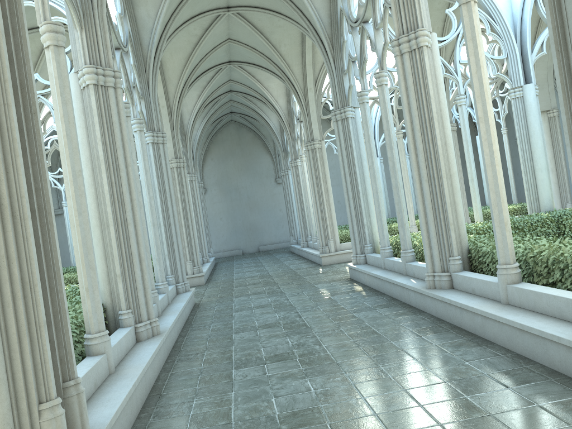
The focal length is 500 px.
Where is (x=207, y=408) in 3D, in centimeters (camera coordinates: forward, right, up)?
(474, -75, -186)

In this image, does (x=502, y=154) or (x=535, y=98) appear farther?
(x=502, y=154)

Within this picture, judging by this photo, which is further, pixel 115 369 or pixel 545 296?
pixel 115 369

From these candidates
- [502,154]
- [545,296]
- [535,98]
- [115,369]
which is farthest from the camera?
[502,154]

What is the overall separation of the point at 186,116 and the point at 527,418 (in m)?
18.3

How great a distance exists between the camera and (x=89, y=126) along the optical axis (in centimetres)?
669

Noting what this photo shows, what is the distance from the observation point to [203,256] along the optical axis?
67.1 feet

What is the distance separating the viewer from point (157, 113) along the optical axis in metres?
11.5

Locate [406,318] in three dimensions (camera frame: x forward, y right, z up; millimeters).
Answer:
(7198, 1749, -1506)

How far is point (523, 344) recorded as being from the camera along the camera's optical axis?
488cm

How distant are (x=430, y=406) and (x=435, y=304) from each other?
3.08 metres

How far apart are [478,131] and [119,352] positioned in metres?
4.83

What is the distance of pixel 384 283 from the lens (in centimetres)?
934

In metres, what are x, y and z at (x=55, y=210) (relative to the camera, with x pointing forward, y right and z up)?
(27.47, -12.81, 0.20)

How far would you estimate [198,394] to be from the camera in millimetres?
5186

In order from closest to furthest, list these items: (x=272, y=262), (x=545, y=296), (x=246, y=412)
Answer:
(x=246, y=412) → (x=545, y=296) → (x=272, y=262)

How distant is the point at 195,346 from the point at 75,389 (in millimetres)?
4021

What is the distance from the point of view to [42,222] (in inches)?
134

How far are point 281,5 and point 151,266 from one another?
760 centimetres

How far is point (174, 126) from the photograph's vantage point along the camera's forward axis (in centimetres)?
1589

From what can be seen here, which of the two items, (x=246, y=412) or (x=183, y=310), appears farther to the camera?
(x=183, y=310)

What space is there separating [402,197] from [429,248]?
188cm

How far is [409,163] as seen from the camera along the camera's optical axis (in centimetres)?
2553
